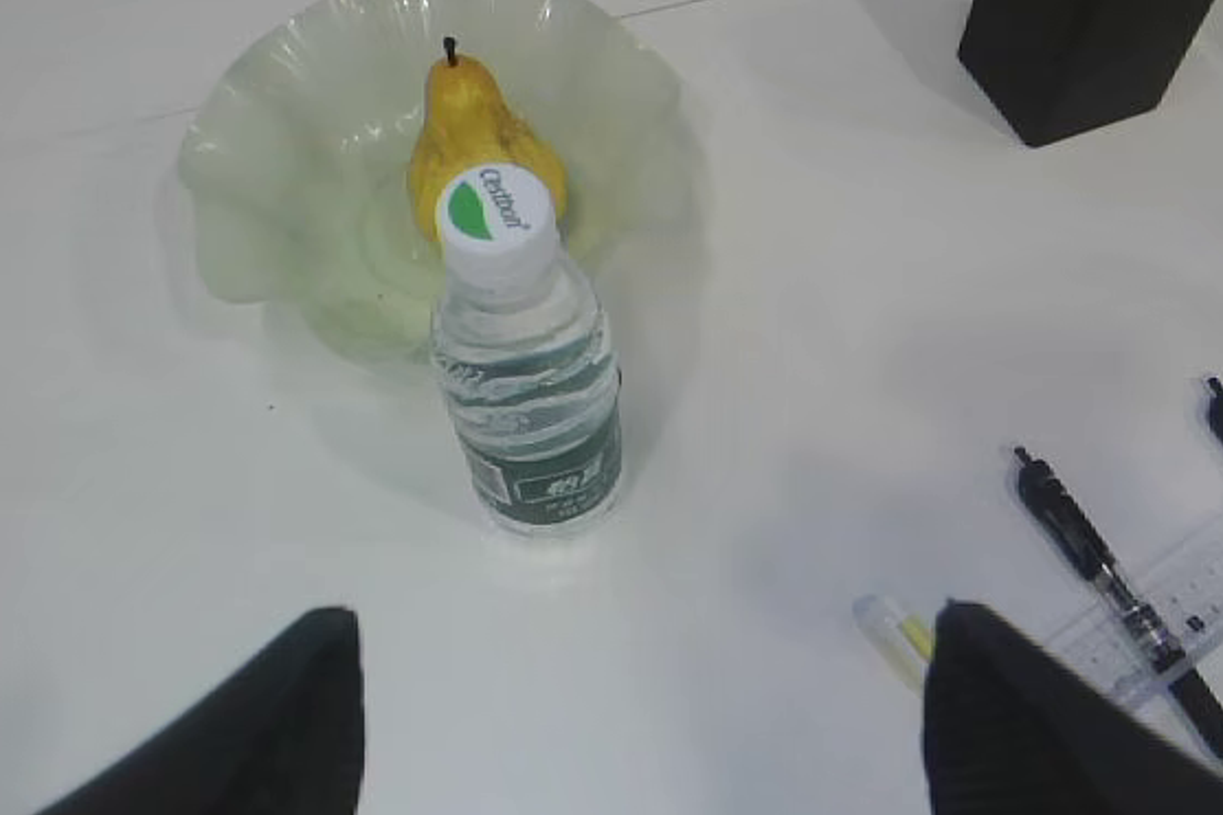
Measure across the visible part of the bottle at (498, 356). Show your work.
True span ≈ 5.5 cm
Edge pixels: (437, 377), (606, 321)
Apparent span = √((606 - 437)² + (377 - 321)²) = 178 px
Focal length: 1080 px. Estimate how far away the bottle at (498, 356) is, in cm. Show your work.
Depth = focal length × true span / apparent span = 1080 × 5.5 / 178 = 33.4 cm
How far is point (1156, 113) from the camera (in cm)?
53.4
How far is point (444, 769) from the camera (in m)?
0.39
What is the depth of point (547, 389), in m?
0.33
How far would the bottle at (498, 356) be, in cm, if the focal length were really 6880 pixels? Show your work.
Depth = focal length × true span / apparent span = 6880 × 5.5 / 178 = 212.6 cm
